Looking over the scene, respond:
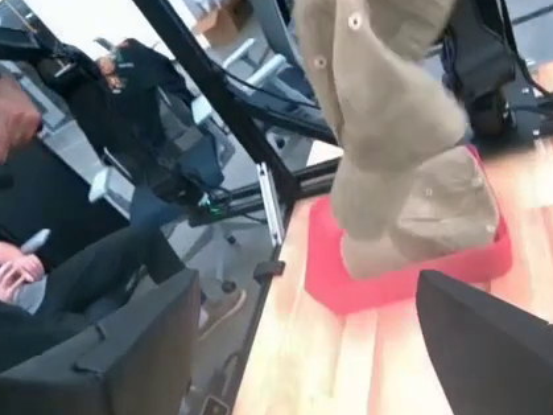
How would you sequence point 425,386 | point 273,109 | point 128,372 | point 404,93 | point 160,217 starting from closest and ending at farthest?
point 128,372
point 404,93
point 425,386
point 273,109
point 160,217

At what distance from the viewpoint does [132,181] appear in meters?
2.191

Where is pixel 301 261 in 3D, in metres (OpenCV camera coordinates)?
(0.042, 0.090, 0.720)

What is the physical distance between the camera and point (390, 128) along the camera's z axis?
0.219m

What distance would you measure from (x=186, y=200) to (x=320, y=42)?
75.7 cm

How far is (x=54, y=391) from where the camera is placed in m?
0.044

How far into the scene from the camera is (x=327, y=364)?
55.3 centimetres

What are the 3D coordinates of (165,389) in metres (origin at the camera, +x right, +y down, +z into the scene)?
(-0.020, 0.033, 0.078)

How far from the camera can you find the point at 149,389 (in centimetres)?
7.0

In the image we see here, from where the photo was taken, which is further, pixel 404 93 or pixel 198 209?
pixel 198 209

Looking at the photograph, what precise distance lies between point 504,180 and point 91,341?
25.48 inches

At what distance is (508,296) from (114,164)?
1994mm

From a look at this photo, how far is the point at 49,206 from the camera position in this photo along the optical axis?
2212 millimetres

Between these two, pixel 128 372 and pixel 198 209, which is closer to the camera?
pixel 128 372

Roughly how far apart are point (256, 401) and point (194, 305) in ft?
1.757

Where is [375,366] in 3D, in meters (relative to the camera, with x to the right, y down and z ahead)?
(0.120, 0.192, 0.515)

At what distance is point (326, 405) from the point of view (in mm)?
514

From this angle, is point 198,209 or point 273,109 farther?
point 198,209

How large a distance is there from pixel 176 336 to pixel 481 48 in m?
0.605

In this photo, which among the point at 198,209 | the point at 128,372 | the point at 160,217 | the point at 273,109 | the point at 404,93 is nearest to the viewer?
the point at 128,372

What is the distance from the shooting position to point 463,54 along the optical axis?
567 millimetres

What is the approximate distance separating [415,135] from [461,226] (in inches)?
12.64

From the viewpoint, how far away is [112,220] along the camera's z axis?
236.7 cm
